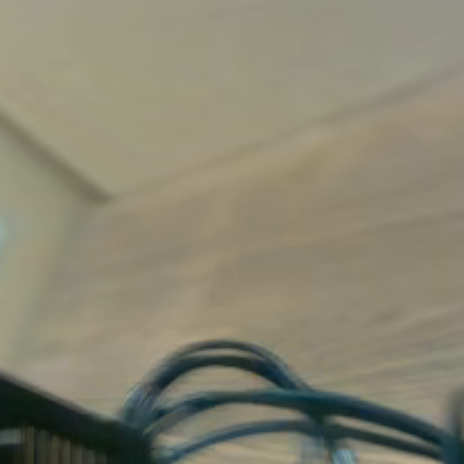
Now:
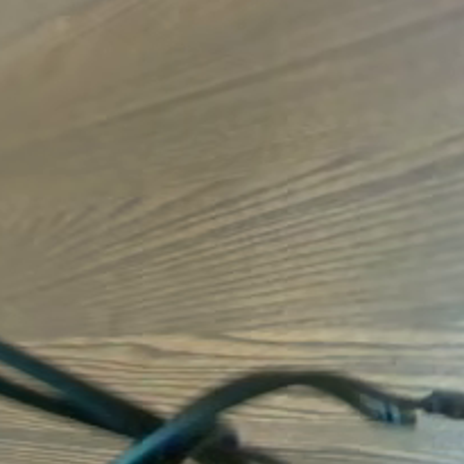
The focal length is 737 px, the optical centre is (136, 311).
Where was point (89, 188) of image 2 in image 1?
[342, 297]
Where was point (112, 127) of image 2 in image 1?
[368, 237]
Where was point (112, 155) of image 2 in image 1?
[367, 265]
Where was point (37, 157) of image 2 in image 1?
[288, 261]
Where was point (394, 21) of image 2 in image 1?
out of view
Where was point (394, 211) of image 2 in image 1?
out of view
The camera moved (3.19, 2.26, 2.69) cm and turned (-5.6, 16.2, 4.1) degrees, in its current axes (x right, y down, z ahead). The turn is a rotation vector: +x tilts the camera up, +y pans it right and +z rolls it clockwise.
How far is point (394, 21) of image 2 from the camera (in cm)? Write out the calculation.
Match in image 1: out of view, so can't triangulate
Depth by eye ≈ 49.2 cm
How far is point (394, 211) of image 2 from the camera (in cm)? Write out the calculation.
Match in image 1: out of view, so can't triangulate
Depth by eye ≈ 43.5 cm
